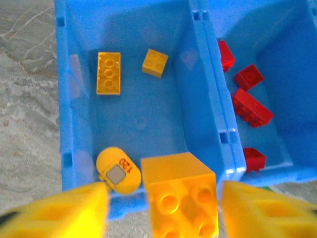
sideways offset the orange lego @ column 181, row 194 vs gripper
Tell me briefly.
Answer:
Should be 0.008m right.
